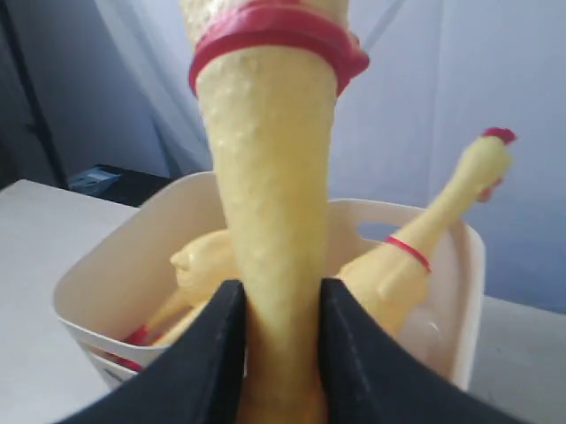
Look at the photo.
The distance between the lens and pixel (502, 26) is 18.7 inches.
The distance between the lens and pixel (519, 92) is 19.7 inches.
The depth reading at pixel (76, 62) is 44.3 inches.
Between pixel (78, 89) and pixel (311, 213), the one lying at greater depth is pixel (78, 89).
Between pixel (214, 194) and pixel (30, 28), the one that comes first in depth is pixel (214, 194).
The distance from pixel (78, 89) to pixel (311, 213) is 49.3 inches.
